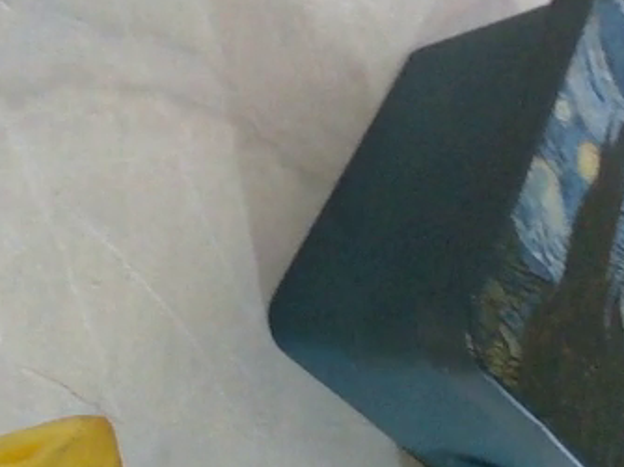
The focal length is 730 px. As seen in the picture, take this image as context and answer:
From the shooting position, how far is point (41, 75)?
0.568 feet

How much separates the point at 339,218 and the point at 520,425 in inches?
3.03

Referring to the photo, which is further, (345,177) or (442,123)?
(345,177)

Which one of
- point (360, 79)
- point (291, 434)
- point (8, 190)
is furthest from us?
point (360, 79)

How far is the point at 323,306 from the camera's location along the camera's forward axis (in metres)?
0.192

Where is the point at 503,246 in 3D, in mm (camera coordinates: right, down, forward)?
(42, 3, 159)

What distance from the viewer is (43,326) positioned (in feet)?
0.557

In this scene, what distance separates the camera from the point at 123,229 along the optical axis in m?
0.183

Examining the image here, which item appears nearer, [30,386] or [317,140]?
[30,386]

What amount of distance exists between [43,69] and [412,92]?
110 mm

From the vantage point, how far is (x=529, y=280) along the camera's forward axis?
16.3cm

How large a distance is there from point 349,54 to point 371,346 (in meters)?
0.104

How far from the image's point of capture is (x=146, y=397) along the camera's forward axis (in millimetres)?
184

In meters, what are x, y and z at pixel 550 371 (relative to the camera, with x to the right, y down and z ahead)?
(0.055, 0.032, 0.165)

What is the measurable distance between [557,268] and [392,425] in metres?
0.076

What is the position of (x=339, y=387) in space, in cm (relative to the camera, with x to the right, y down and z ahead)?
(0.8, 4.3, 21.1)

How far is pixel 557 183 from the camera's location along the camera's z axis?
17.3 centimetres

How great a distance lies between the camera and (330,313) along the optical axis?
0.619 feet

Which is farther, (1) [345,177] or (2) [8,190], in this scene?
(1) [345,177]

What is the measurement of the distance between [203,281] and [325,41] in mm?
87

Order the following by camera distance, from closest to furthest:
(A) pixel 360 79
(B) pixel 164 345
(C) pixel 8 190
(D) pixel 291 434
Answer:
1. (C) pixel 8 190
2. (B) pixel 164 345
3. (D) pixel 291 434
4. (A) pixel 360 79

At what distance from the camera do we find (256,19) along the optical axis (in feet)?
0.698
